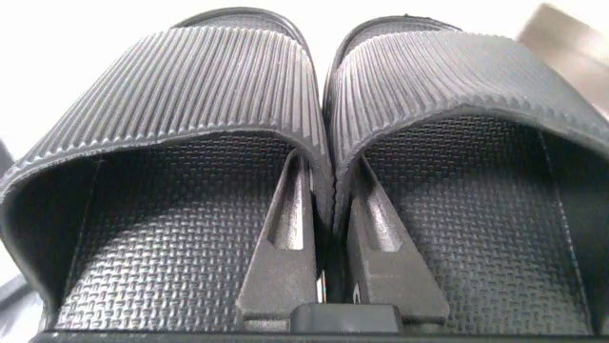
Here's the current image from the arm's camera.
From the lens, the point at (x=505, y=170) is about 12.1 centimeters away.
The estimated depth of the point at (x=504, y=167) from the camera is 12.1 centimeters.
